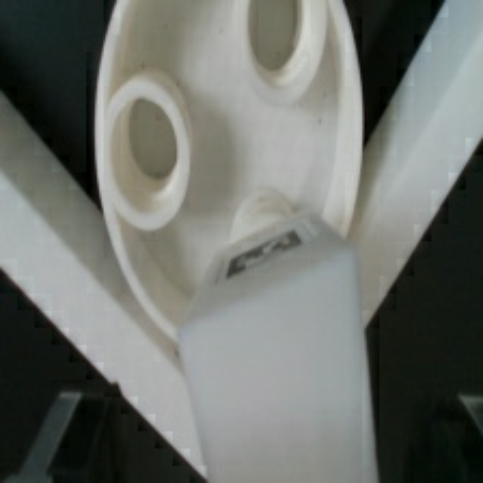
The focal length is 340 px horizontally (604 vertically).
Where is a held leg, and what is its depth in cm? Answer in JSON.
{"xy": [281, 367], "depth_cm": 7.0}
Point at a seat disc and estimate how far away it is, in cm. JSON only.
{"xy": [199, 152], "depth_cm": 15.8}
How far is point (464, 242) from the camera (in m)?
0.184
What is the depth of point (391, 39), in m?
0.157
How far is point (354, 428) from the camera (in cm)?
7.5
